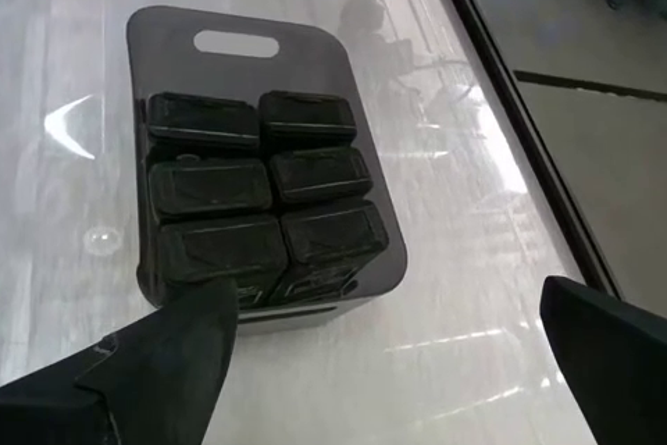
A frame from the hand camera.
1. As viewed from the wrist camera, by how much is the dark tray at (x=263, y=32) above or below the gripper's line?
up: 7.1 centimeters
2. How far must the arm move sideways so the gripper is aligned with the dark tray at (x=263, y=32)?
left: 7.5 centimeters
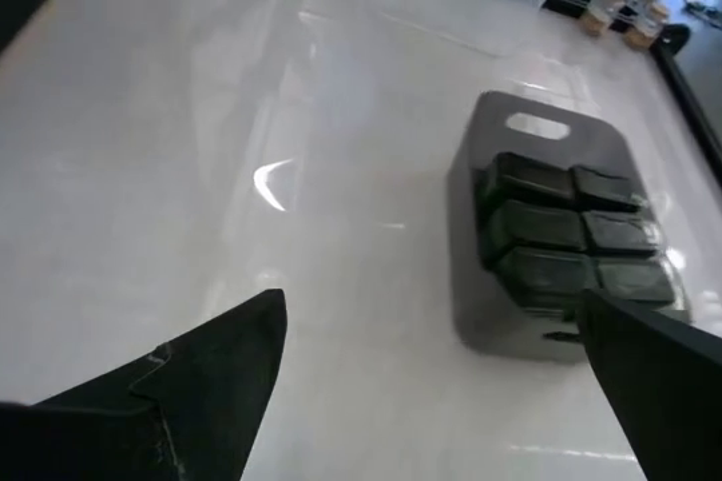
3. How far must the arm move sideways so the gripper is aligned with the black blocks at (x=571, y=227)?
right: 10.0 centimeters
